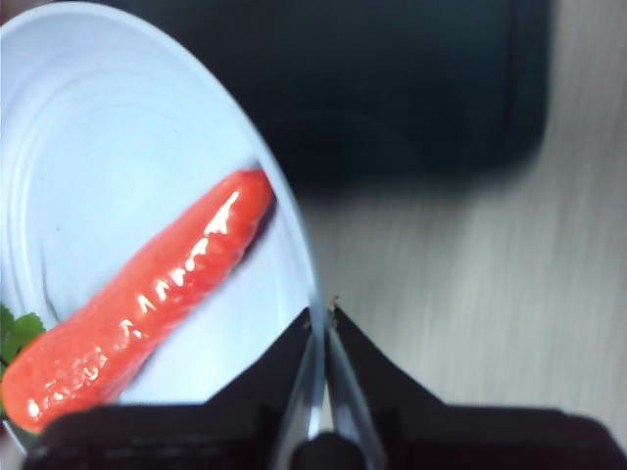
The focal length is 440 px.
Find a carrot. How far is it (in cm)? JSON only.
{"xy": [147, 304], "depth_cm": 16.3}
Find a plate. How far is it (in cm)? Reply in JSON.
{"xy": [99, 147], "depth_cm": 17.5}
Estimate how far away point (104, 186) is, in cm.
17.9
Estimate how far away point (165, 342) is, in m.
0.177
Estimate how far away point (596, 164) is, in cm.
17.2
